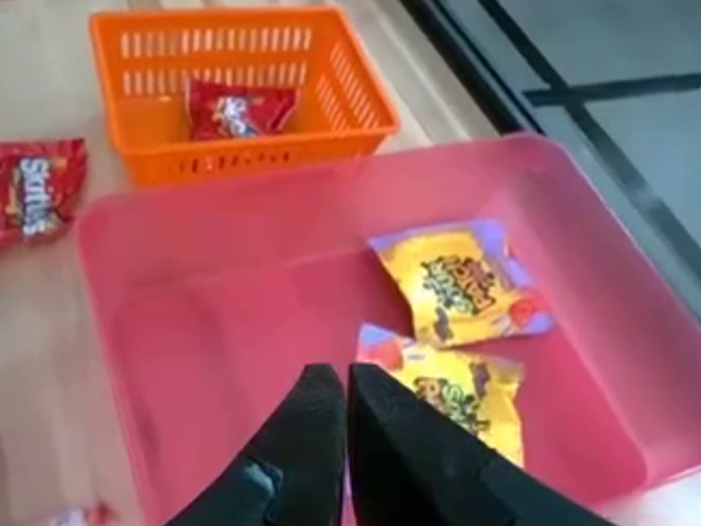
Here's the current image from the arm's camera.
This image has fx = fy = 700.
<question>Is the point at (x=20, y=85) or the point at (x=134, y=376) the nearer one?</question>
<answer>point at (x=134, y=376)</answer>
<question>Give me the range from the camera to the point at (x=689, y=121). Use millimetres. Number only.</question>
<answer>2088</answer>
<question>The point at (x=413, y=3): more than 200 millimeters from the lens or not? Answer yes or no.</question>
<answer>yes</answer>
